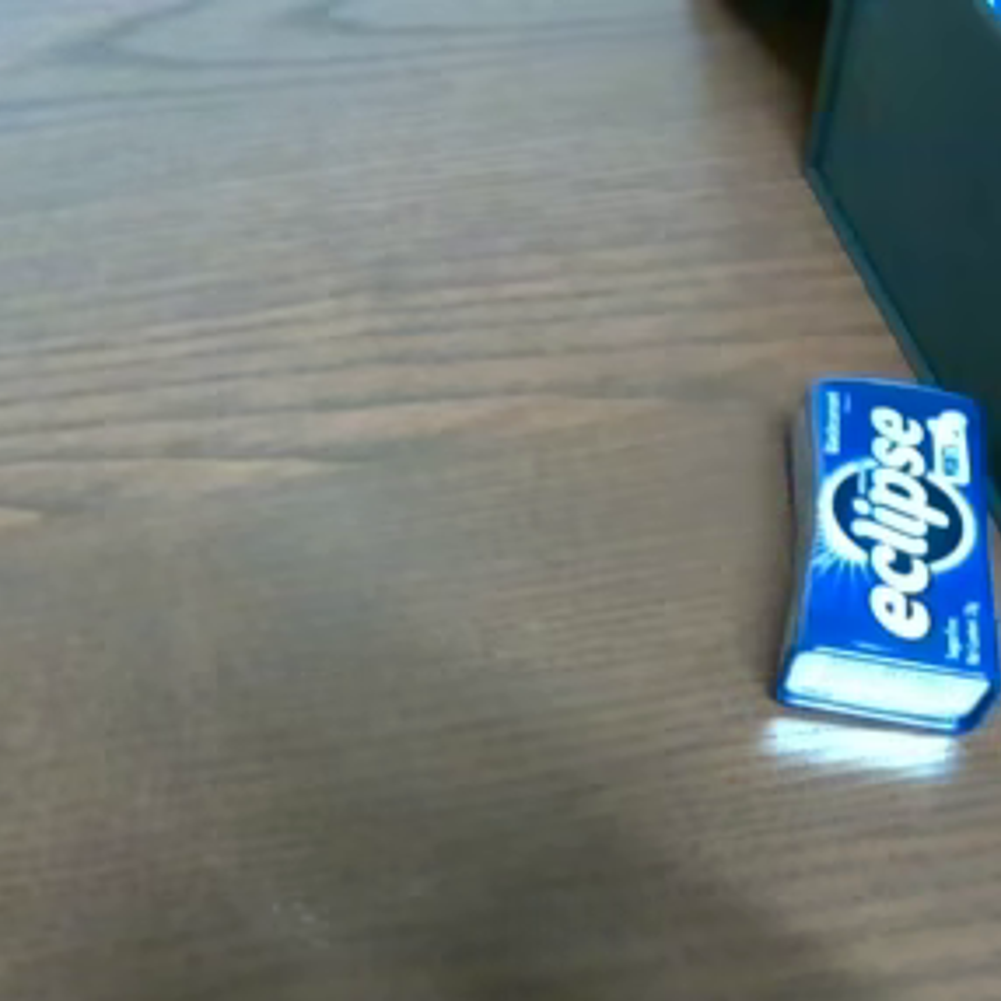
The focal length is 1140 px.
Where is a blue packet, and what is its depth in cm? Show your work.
Position in the image: (887, 635)
Edge pixels: (796, 550), (988, 561)
Size in the image = √((988 - 796)² + (561 - 550)²) = 192 px
Actual size ≈ 3.7 cm
Distance = focal length · actual size / size in the image = 1140 · 3.7 / 192 = 22.0 cm
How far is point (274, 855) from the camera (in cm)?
21.8
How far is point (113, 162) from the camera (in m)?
0.38
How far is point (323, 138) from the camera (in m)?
0.38
